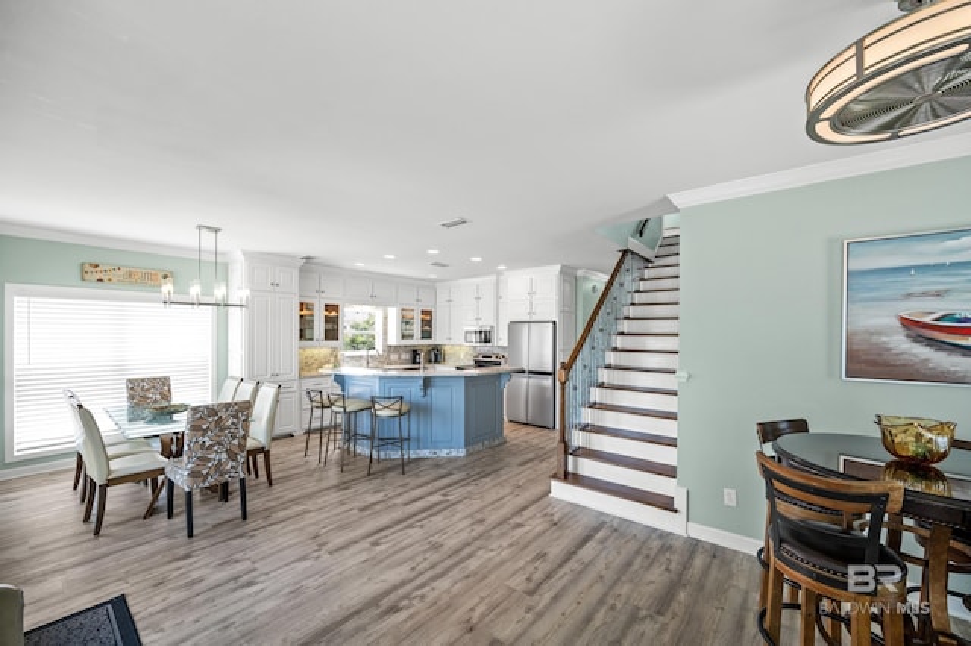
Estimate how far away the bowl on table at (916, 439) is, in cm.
166.7
